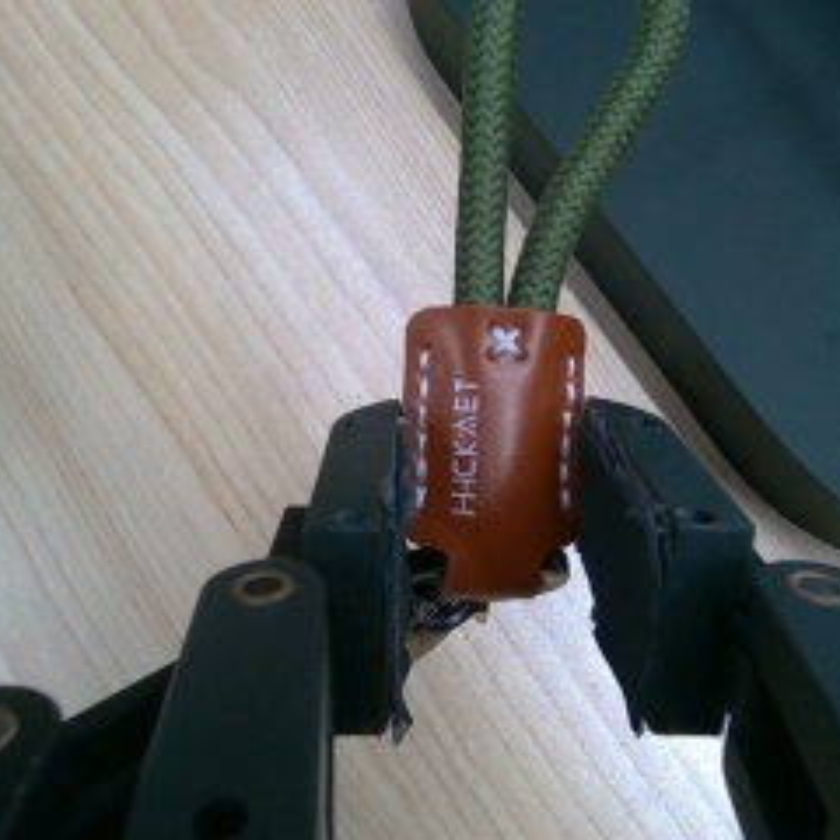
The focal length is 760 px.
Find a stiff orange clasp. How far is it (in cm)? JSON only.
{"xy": [495, 358], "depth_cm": 9.6}
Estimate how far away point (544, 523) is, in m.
0.098
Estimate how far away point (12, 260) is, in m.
0.219
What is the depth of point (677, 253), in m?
0.232
